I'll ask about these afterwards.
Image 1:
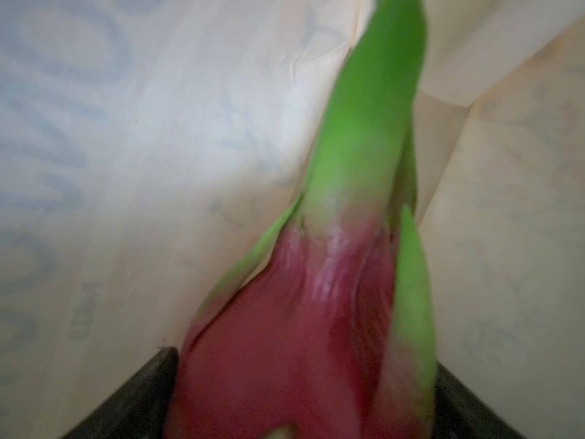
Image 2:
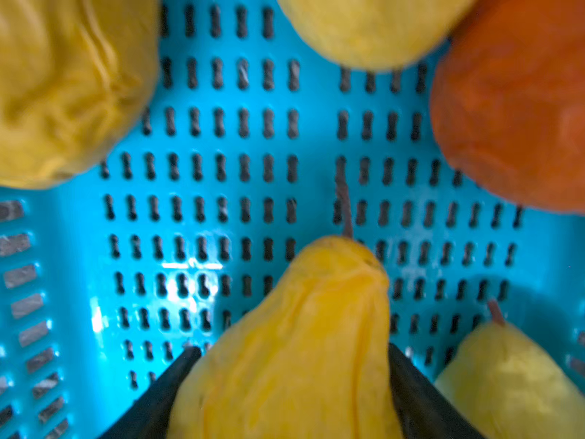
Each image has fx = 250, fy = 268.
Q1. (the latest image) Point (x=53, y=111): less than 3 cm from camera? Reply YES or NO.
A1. NO.

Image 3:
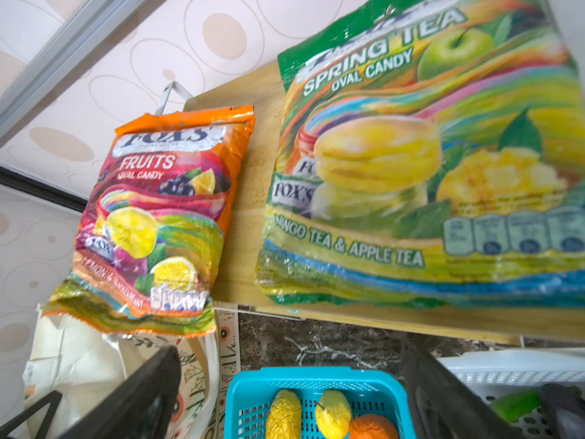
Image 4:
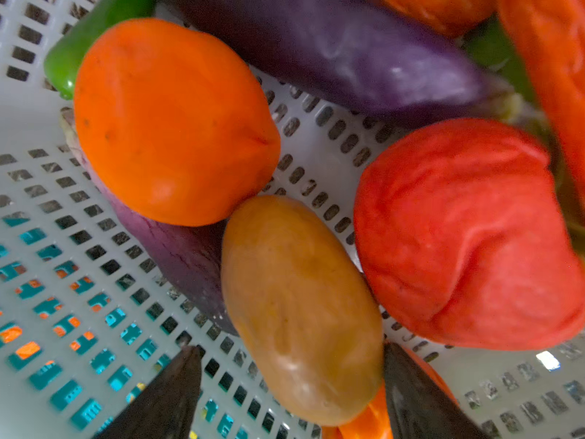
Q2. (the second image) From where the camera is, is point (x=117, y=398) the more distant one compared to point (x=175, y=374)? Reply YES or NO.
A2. YES.

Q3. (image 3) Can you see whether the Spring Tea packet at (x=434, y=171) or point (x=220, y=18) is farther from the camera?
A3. When the Spring Tea packet at (x=434, y=171) and point (x=220, y=18) are compared by camera distance, the farther is point (x=220, y=18).

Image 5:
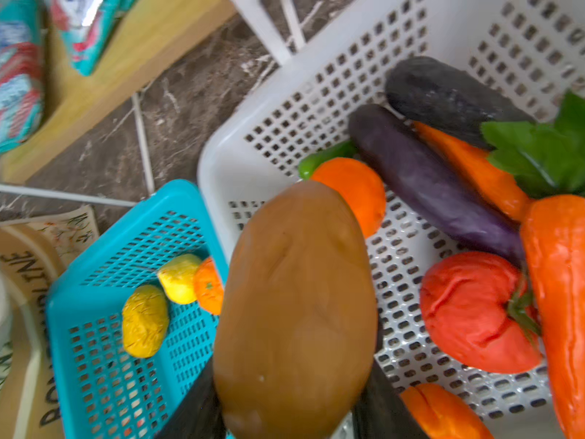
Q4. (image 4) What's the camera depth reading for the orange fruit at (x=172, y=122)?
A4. The orange fruit at (x=172, y=122) lies at roughly 8.1 cm from the camera.

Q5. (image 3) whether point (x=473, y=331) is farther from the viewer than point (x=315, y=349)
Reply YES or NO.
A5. NO.

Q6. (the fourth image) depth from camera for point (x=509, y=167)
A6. The z-distance from the camera to point (x=509, y=167) is 6.4 cm.

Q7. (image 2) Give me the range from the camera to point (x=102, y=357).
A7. The range from the camera to point (x=102, y=357) is 11.0 cm.

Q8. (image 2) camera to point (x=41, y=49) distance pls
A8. The distance between the lens and point (x=41, y=49) is 4.6 cm.

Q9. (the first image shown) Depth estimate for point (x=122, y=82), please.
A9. The z-distance from the camera to point (x=122, y=82) is 7.5 cm.

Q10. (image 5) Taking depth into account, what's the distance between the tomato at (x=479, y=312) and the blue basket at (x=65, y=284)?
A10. The segment joining the tomato at (x=479, y=312) and the blue basket at (x=65, y=284) has a length of 39.8 cm.

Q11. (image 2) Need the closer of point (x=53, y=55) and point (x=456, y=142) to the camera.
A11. Between point (x=53, y=55) and point (x=456, y=142), the one closer to the camera is point (x=53, y=55).

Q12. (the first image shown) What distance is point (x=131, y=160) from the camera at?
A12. In camera coordinates, point (x=131, y=160) has a depth of 8.3 cm.

